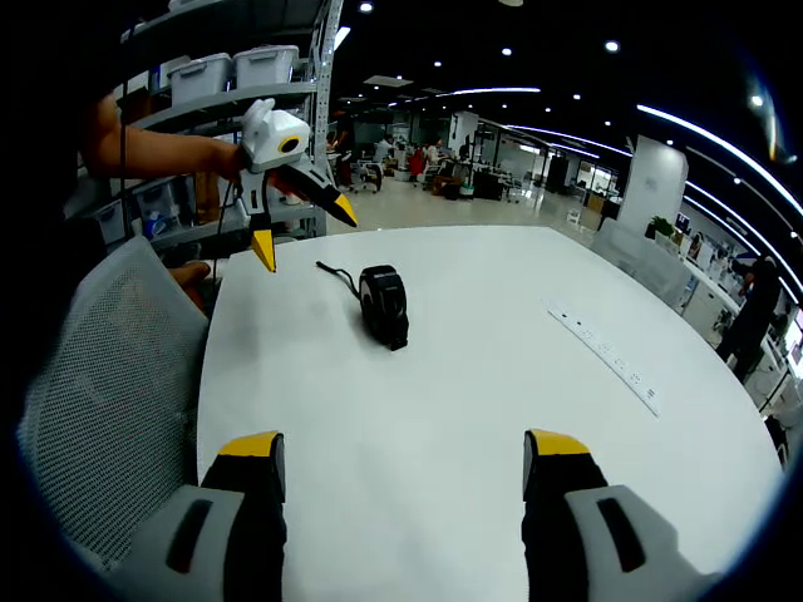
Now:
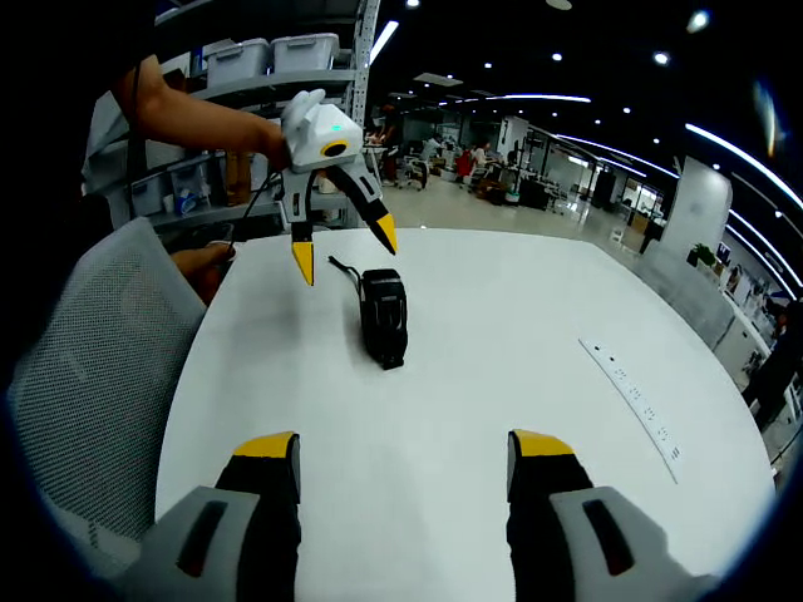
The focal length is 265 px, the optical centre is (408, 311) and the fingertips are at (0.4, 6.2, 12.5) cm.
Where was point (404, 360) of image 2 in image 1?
[408, 340]
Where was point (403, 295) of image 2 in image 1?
[402, 285]
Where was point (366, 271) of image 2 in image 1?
[366, 269]
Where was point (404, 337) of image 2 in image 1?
[405, 321]
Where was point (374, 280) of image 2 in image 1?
[376, 275]
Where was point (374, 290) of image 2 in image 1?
[377, 283]
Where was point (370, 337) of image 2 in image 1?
[377, 323]
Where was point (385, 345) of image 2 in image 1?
[391, 329]
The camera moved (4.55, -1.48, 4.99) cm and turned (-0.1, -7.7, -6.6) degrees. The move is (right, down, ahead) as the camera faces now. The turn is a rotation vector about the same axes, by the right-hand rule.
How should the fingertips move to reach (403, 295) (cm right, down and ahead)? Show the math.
Same point in image 1: (402, 285)
Lens distortion: small
Corrected for the turn = (402, 285) rotated by (0.1, 7.7, 6.6) degrees = (441, 286)
Parallax in x = 441 - 403 = 38 px
Pixels from centre = 441 - 408 = 33 px
Depth = (focal length · move right - pixels from centre · move ahead) / parallax = (265 · 4.55 - 33 · 4.99) / 38 = (1205.75 - 164.67) / 38 = 1041.08 / 38 = 27.4 cm
Right of the camera = (x - centre x) · depth / focal length = (403 - 408) · 27.4 / 265 = -0.5 cm
Down from the camera = (y - centre y) · depth / focal length = (295 - 311) · 27.4 / 265 = -1.7 cm
From the fingertips = (right, down, depth) - fingertips = (-0.5, -1.7, 27.4) - (0.4, 6.2, 12.5) = (-0.9, -7.9, 14.9) cm
If I closed now, would that point be between the fingertips? no
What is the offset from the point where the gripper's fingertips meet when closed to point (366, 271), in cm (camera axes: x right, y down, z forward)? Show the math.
Same point in image 1: (366, 269)
Lens distortion: small
Corrected for the turn = (366, 269) rotated by (0.1, 7.7, 6.6) degrees = (407, 267)
Parallax in x = 407 - 366 = 41 px
Pixels from centre = 407 - 408 = -1 px
Depth = (focal length · move right - pixels from centre · move ahead) / parallax = (265 · 4.55 - (-1) · 4.99) / 41 = (1205.75 - (-4.99)) / 41 = 1210.74 / 41 = 29.5 cm
Right of the camera = (x - centre x) · depth / focal length = (366 - 408) · 29.5 / 265 = -4.7 cm
Down from the camera = (y - centre y) · depth / focal length = (271 - 311) · 29.5 / 265 = -4.5 cm
From the fingertips = (right, down, depth) - fingertips = (-4.7, -4.5, 29.5) - (0.4, 6.2, 12.5) = (-5.1, -10.7, 17.0) cm
If I closed now, would that point be between the fingertips? no
